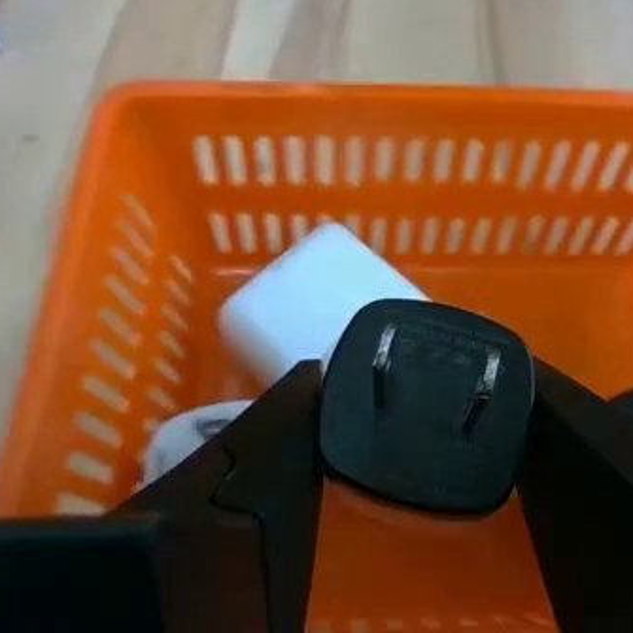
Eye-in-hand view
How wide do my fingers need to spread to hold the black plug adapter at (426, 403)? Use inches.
roughly 1.2 inches
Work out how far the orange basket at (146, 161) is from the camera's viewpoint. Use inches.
Roughly 5.4 inches from the viewpoint.
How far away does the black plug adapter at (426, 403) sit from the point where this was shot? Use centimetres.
I'd estimate 8.6 centimetres.
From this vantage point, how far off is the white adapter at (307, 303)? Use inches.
It's roughly 5.3 inches from the lens.
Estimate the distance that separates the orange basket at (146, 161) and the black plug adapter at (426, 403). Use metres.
Just about 0.089 metres.
